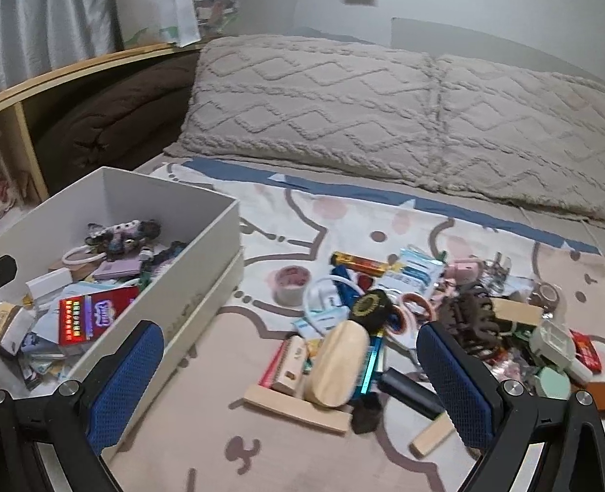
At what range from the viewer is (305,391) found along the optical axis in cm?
24.9

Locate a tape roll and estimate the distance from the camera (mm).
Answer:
(293, 285), 354 mm

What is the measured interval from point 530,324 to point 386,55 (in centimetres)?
67.5

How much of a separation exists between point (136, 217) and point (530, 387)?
22.26 inches

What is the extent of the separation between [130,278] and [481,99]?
804 millimetres

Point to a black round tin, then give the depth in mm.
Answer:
(370, 309), 293 mm

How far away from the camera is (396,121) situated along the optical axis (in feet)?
2.05

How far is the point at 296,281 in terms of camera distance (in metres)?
0.36

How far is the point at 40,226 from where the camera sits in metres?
0.30

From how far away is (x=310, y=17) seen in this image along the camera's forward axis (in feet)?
3.12

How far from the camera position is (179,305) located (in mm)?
262

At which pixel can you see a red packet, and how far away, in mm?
(94,314), 223 mm

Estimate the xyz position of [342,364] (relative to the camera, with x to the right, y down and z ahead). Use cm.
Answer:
(3.6, 10.5, 25.4)

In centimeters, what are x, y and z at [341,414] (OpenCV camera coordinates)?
(3.5, 14.6, 23.2)

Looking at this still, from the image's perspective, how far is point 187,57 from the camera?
711mm

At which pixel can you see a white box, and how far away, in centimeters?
[192,252], 26.3 centimeters

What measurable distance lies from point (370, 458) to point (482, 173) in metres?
0.62

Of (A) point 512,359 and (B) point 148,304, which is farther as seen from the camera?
(A) point 512,359

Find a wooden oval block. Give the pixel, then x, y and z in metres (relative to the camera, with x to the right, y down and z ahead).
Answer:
[338,363], at (0.032, 0.104, 0.254)

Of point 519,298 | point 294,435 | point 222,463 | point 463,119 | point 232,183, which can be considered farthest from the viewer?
point 463,119

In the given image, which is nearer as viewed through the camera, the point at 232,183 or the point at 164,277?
the point at 164,277

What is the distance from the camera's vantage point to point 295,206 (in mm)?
505
